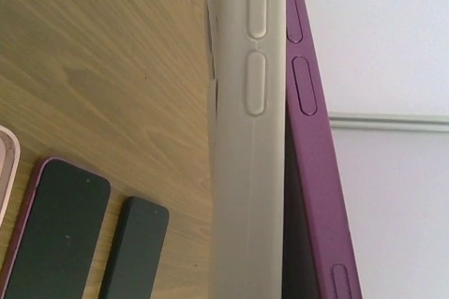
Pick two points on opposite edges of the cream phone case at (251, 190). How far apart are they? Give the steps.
True span ≈ 1.2 cm
Opposite edges: (213, 190), (283, 190)
Span in the image = 283 - 213 = 70 px
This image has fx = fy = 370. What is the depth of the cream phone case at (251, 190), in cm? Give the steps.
Distance = focal length · true span / span in the image = 370 · 1.2 / 70 = 6.3 cm
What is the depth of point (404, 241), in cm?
73.1
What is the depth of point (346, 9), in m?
0.60
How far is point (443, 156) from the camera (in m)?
0.74
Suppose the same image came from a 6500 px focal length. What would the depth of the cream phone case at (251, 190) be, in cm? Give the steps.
Distance = focal length · true span / span in the image = 6500 · 1.2 / 70 = 111.4 cm
